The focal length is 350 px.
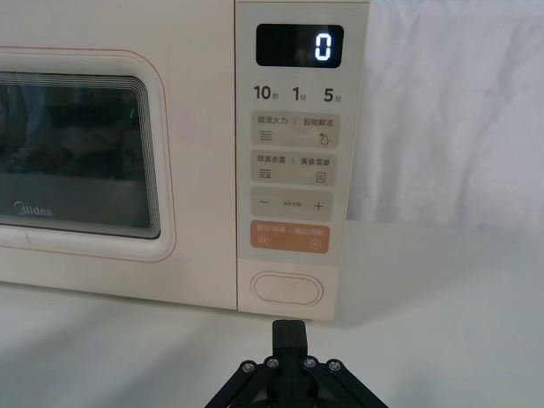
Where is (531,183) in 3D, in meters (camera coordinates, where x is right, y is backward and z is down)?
(0.401, -0.534, -0.031)

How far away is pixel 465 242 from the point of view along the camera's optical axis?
0.46 m

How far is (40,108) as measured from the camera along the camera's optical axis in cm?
25.6

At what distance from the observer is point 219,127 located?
0.24 metres

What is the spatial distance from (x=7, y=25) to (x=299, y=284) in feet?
0.90

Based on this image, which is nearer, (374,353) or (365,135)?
(374,353)

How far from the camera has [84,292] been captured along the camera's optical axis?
1.063ft

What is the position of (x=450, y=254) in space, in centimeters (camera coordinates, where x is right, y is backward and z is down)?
(22.1, -42.6, 6.2)

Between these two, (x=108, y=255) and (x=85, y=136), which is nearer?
(x=85, y=136)

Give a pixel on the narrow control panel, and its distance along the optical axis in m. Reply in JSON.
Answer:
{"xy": [295, 154], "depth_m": 0.236}

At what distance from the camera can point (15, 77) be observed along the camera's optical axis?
0.25 metres

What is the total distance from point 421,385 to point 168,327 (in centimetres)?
20.0

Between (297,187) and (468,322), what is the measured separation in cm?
21.0

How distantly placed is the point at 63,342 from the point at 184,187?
155mm

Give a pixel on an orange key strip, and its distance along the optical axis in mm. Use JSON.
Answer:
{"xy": [289, 237], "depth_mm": 259}

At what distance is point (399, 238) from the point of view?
46.0 cm

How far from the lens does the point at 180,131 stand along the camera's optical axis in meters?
0.24

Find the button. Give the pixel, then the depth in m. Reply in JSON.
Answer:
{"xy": [287, 288], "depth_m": 0.277}

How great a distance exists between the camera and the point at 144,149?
256 mm

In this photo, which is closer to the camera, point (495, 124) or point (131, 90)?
point (131, 90)
